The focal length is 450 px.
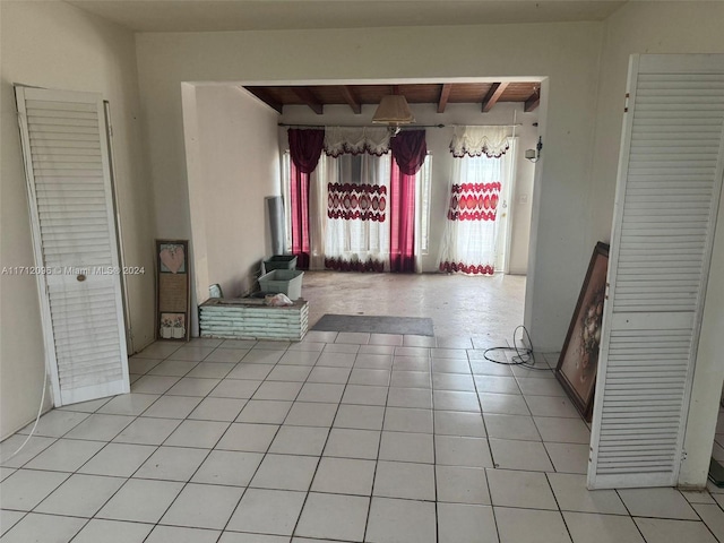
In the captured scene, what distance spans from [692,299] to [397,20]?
2566 millimetres

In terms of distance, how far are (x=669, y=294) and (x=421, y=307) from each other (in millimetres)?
3389

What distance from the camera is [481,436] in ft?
8.25

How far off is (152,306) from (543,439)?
10.5 ft

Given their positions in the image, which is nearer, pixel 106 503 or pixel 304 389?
pixel 106 503

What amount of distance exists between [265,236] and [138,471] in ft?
14.8

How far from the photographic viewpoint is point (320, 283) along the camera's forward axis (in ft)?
21.1

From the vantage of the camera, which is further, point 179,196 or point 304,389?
point 179,196

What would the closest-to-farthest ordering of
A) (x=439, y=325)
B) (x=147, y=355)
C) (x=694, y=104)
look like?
(x=694, y=104)
(x=147, y=355)
(x=439, y=325)

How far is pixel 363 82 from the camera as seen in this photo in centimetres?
356

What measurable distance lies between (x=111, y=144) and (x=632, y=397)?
3.59 meters

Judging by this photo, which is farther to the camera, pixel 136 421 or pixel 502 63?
pixel 502 63

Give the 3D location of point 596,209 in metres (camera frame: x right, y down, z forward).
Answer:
(1.73, -0.45, 3.34)

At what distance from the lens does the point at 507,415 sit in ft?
8.98

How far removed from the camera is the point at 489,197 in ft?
22.2

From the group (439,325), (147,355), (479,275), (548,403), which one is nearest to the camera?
(548,403)

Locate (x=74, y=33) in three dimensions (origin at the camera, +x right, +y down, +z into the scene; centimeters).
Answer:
(-186, -154, 294)

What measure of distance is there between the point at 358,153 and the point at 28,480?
564cm

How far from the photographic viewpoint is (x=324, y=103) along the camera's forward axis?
21.7 ft

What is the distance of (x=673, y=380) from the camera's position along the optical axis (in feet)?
6.43

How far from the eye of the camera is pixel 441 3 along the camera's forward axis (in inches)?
113

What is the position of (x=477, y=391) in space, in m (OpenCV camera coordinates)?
(0.78, 0.81, 3.05)

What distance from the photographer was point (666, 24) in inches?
97.6
